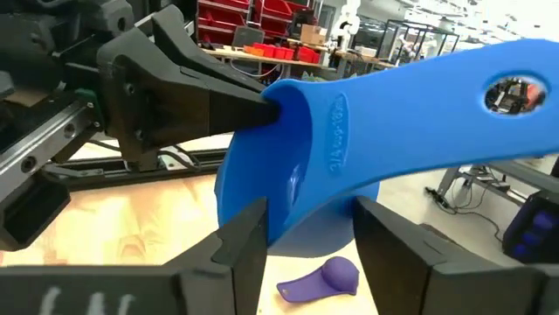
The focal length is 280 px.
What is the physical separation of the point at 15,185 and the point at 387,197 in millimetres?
2428

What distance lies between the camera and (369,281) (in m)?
0.089

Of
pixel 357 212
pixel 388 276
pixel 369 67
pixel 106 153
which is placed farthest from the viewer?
pixel 369 67

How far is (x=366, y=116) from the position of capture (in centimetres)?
9.5

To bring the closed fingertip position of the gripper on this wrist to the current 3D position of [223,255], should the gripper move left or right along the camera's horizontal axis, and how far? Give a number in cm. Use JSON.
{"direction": "left", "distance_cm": 2.3}

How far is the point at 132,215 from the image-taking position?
16.33 inches

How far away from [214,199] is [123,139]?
14.60 inches

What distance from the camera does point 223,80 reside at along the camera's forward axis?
0.474 feet

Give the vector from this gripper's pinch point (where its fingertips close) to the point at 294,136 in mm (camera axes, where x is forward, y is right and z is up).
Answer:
(37, -3, 30)

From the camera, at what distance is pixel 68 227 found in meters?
0.370

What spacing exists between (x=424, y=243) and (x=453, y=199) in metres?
2.842

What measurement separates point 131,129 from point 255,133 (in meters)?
0.060

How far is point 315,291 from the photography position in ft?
1.162

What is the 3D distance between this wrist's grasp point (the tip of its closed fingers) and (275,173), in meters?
0.041

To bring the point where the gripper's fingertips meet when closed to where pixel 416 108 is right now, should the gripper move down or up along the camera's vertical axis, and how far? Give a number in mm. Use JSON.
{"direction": "up", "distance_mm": 34}

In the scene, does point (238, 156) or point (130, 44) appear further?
point (238, 156)

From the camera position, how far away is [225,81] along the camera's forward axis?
0.450ft

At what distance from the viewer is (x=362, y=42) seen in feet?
13.459

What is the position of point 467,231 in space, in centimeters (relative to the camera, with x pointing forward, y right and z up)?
(208.2, 139.6, -53.9)

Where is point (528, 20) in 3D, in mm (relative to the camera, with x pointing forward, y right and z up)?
(3788, 3368, 1872)

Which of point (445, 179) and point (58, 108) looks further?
point (445, 179)

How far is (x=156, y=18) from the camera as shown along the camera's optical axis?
0.468ft

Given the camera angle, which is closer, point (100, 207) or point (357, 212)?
point (357, 212)

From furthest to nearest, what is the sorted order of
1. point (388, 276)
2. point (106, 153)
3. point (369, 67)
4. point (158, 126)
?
point (369, 67) → point (106, 153) → point (158, 126) → point (388, 276)

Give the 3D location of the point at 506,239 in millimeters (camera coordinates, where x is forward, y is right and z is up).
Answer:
(2046, 1656, -588)

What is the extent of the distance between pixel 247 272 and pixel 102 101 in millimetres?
98

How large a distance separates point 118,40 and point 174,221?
1.150 feet
